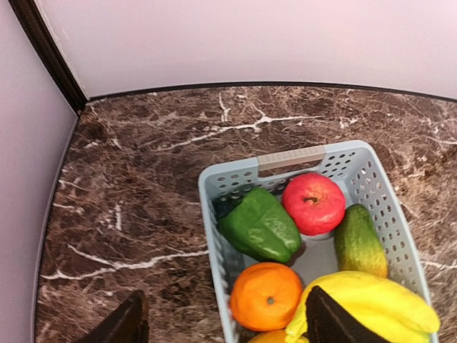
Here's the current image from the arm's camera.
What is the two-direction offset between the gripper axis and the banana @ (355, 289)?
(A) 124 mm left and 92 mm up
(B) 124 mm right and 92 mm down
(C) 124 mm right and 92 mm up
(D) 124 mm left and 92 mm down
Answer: B
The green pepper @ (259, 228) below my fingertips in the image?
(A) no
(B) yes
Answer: A
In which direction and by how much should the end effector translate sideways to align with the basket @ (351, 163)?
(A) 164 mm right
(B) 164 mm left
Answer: A
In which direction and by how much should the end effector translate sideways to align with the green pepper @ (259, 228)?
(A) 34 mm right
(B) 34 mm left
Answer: A
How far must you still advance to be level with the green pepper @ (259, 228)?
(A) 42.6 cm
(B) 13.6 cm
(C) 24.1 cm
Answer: B
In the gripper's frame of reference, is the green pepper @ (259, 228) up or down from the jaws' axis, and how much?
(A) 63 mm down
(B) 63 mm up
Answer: A
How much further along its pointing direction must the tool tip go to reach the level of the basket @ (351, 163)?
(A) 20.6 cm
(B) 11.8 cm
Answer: A
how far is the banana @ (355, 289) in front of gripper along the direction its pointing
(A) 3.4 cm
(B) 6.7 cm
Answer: B
